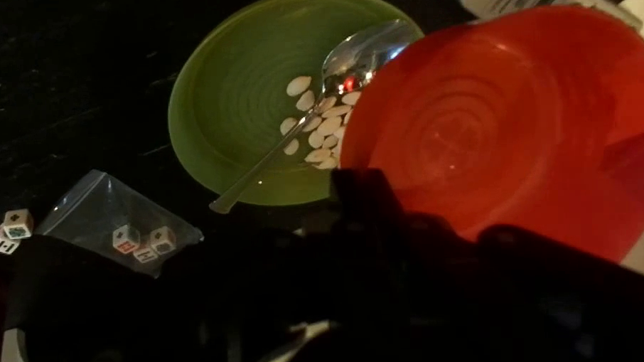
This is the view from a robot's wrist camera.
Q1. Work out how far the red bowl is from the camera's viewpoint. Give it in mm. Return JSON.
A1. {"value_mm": 206}

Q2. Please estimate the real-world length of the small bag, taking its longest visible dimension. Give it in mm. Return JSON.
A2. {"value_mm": 115}

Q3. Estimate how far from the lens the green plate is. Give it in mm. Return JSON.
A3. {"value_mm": 336}

